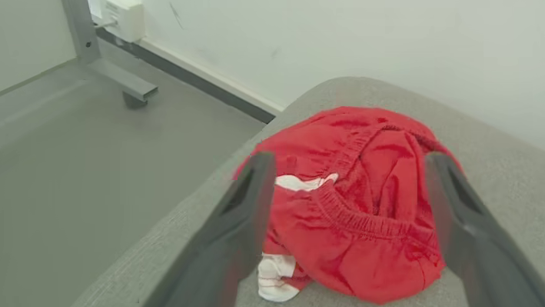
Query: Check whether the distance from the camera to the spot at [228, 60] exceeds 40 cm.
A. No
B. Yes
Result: B
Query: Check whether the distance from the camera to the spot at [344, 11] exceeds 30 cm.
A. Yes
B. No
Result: A
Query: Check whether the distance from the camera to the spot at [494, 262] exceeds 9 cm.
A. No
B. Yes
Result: A
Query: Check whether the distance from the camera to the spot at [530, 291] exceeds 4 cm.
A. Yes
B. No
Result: A
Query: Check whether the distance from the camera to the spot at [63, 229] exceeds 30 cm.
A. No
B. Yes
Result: B
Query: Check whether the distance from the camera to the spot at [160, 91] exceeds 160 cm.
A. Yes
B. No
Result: B
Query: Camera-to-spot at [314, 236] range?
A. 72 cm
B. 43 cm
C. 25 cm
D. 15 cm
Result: C
